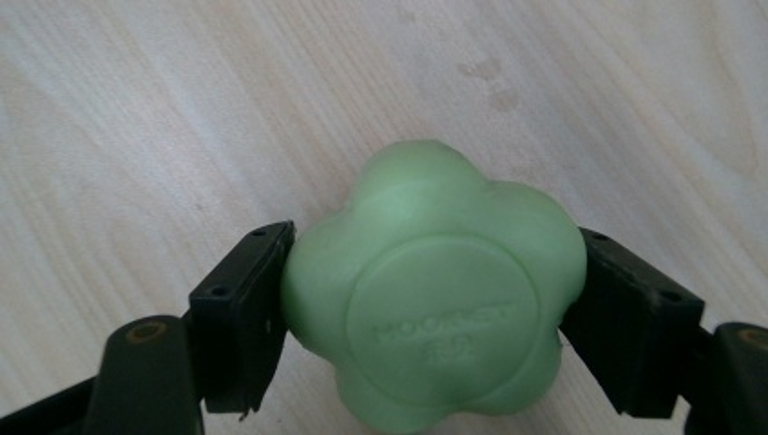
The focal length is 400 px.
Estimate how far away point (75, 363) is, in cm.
11.6
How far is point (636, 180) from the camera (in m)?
0.118
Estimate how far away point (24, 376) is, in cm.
11.6
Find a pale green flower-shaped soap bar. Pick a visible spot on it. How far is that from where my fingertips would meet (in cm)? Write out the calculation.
Where the fingertips would meet: pixel (414, 240), depth ≈ 11.2 cm
Pale green flower-shaped soap bar: pixel (433, 280), depth ≈ 6.7 cm
Ahead = object depth − fingertip depth = 6.7 − 11.2 = -4.5 cm
Right of the fingertips ≈ 0.0 cm
Down from the fingertips ≈ 0.4 cm
Distance = √(ahead² + right² + down²) = √((-4.5)² + 0.0² + 0.4²) = 4.5 cm
